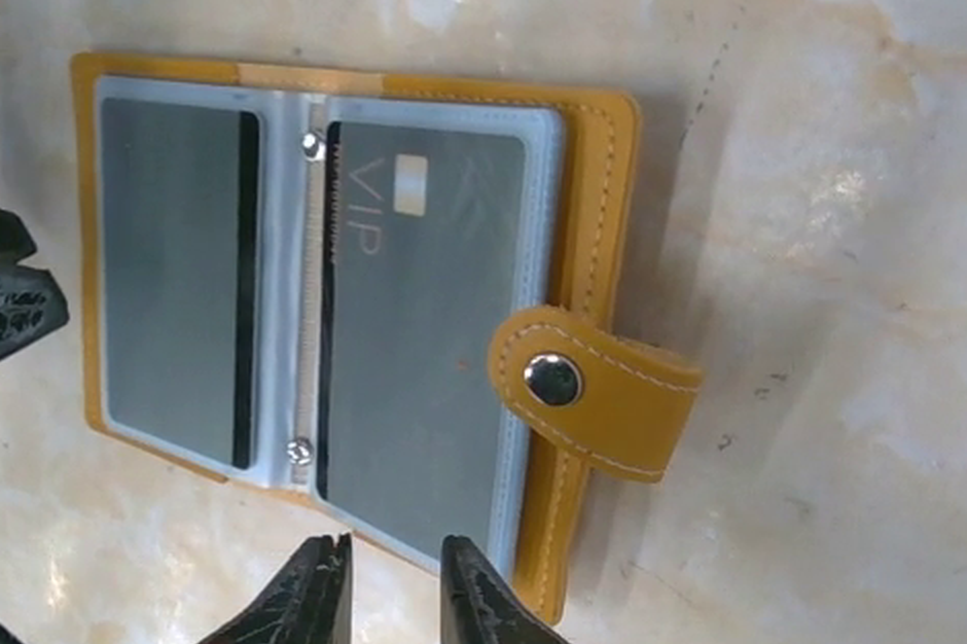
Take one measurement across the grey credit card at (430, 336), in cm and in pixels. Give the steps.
True span ~ 8.6 cm
Edges: (418, 551), (443, 130)
Span in pixels = sqrt((443 - 418)**2 + (551 - 130)**2) = 422 px
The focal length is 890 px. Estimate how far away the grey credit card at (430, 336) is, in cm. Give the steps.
Depth = focal length * true span / span in pixels = 890 * 8.6 / 422 = 18.1 cm
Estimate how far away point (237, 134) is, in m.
0.201
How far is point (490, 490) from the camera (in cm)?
17.5
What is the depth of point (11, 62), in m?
0.253
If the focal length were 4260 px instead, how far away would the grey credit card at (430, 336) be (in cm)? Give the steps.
Depth = focal length * true span / span in pixels = 4260 * 8.6 / 422 = 86.8 cm
